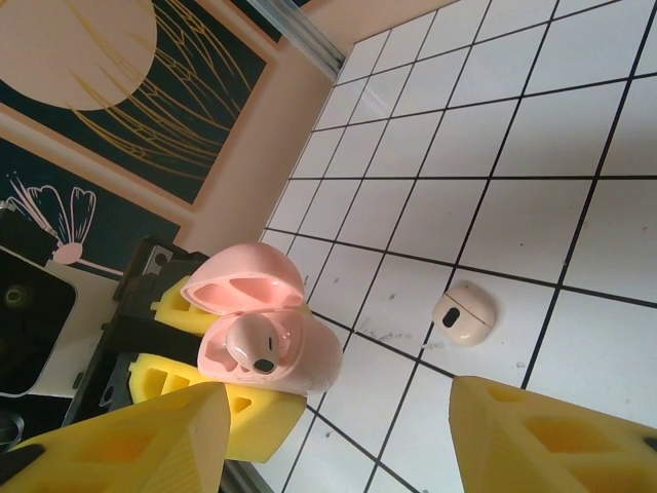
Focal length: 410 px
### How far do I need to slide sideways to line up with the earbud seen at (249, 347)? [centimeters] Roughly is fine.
2 cm left.

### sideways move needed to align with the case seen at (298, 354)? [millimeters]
For the case seen at (298, 354): 11 mm left.

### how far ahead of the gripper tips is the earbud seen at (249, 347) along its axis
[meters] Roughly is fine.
About 0.02 m.

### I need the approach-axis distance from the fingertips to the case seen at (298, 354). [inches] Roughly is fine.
Around 1 in to go.

